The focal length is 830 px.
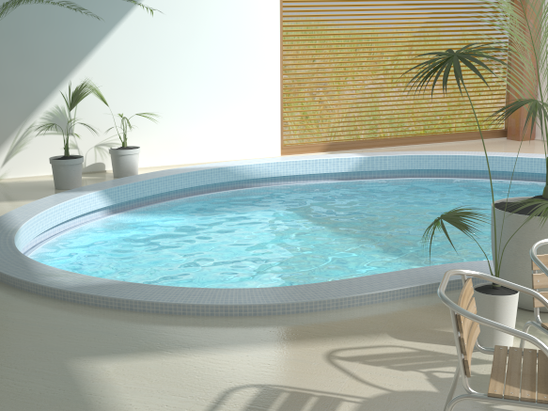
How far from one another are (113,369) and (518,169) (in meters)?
8.19

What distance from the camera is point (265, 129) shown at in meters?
11.9

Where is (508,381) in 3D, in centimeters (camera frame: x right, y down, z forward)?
(95, 72, 350)

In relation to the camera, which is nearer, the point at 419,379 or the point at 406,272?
the point at 419,379

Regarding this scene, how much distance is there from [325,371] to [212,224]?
15.6 feet

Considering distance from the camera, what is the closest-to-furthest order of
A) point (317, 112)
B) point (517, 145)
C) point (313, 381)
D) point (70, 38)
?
point (313, 381), point (70, 38), point (517, 145), point (317, 112)

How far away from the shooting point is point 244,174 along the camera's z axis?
36.3ft

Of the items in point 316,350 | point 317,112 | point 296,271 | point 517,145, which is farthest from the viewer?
point 317,112

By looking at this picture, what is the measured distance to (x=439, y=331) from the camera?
5094 millimetres

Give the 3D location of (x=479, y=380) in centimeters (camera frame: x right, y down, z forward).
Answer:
(105, 90, 439)

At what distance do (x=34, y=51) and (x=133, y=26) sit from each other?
136 cm

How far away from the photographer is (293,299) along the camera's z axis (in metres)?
5.43

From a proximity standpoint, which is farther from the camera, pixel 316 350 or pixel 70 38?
pixel 70 38

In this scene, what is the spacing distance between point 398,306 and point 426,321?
0.32 meters

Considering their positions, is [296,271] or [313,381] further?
[296,271]

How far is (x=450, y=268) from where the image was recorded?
6.14 meters

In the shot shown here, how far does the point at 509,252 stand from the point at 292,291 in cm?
139

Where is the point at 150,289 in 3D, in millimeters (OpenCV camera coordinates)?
(-841, 572, 5647)

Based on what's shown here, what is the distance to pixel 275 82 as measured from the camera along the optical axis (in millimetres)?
11888

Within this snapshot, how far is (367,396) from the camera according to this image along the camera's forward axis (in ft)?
13.7

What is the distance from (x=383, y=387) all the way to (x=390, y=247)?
3.84m

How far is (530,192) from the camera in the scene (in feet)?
35.2

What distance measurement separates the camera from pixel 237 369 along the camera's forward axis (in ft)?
14.8
